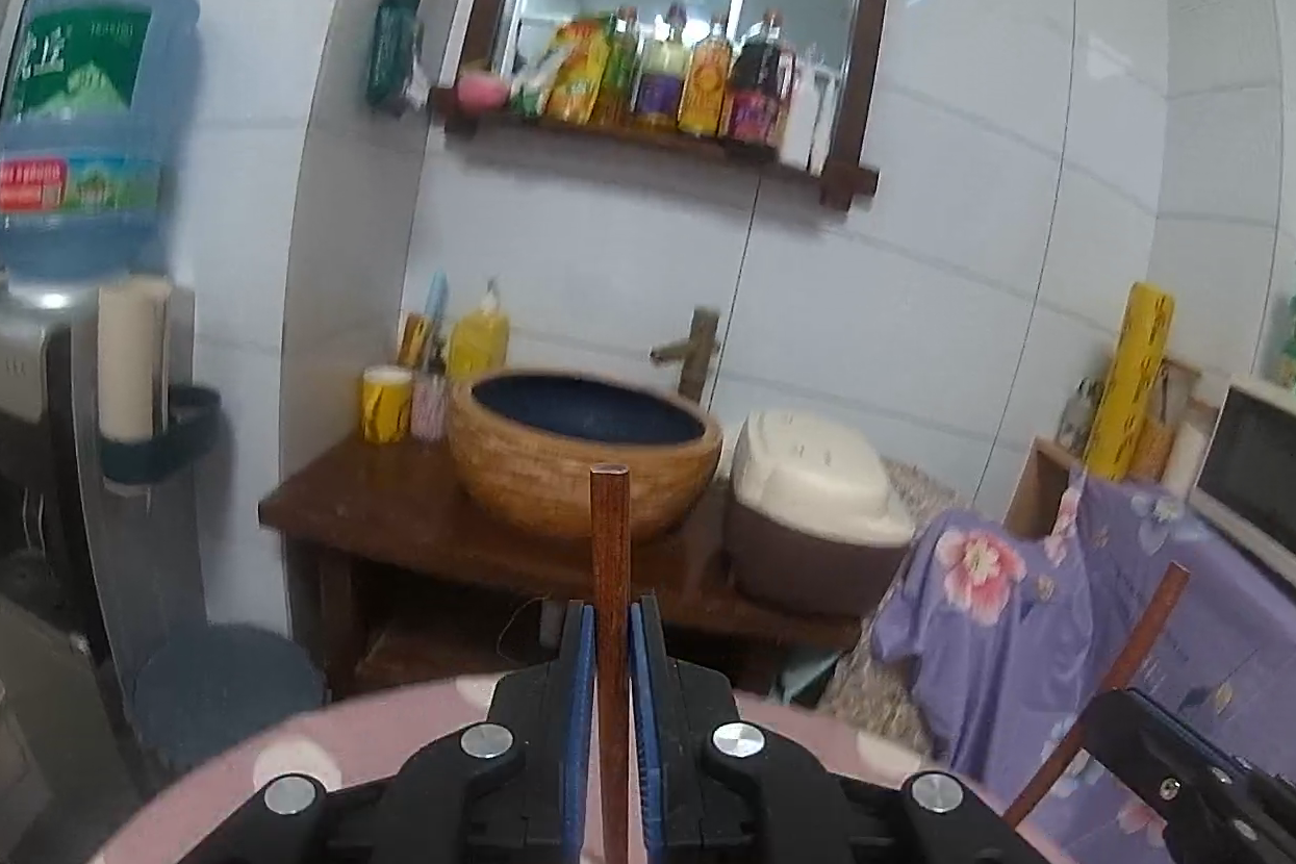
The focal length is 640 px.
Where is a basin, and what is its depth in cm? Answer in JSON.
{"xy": [544, 463], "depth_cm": 73.7}
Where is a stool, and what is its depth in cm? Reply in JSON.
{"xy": [221, 684], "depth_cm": 73.7}
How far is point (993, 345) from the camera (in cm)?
106.7
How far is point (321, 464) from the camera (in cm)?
88.6
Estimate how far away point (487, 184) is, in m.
1.042
